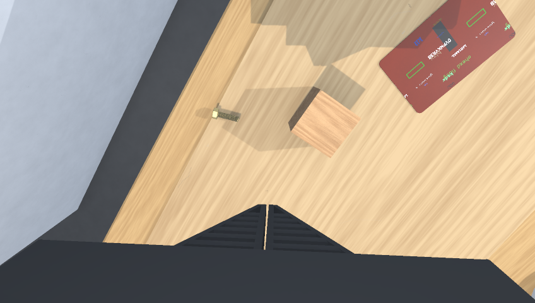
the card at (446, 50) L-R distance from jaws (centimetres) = right 13
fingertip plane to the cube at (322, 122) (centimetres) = 9
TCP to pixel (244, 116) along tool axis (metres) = 0.12
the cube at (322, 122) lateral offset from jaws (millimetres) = right 35
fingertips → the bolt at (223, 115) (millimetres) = 123
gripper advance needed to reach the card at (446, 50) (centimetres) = 12
